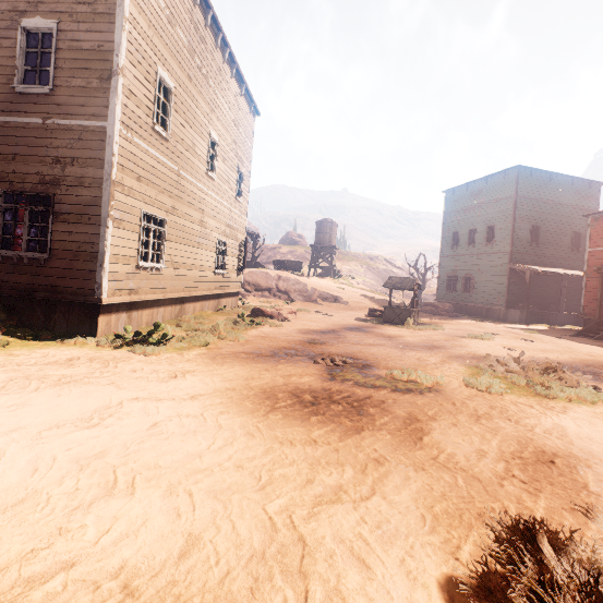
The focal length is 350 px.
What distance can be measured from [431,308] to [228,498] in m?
26.6

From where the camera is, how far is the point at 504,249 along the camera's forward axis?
81.8 ft

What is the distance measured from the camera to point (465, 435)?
453cm

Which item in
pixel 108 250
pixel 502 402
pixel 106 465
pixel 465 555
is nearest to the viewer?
pixel 465 555

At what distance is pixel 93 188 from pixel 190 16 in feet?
23.7

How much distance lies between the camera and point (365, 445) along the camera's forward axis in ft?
13.3

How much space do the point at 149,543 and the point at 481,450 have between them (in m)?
3.52

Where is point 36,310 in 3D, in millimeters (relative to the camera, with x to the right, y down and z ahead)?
(-6290, 181, 8475)

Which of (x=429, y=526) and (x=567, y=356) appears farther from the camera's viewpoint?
(x=567, y=356)

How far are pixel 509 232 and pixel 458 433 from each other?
24.7 meters

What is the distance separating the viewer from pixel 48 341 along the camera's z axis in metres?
7.85

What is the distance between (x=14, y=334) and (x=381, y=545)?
885cm

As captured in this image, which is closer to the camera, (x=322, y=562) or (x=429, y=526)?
(x=322, y=562)

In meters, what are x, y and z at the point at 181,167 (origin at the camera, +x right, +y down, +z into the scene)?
(-3.94, -4.45, 11.38)

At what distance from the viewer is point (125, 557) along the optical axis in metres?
2.29

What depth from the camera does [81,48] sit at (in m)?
7.89

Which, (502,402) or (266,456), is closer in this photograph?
(266,456)

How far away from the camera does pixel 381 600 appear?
211cm

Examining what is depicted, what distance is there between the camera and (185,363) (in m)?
6.99

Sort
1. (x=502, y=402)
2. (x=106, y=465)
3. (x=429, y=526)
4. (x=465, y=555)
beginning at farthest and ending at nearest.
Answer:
1. (x=502, y=402)
2. (x=106, y=465)
3. (x=429, y=526)
4. (x=465, y=555)

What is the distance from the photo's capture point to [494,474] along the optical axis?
361 cm

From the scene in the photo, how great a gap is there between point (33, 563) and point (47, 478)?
970 millimetres

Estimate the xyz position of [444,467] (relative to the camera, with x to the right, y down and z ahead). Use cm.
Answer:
(149, 171, 368)
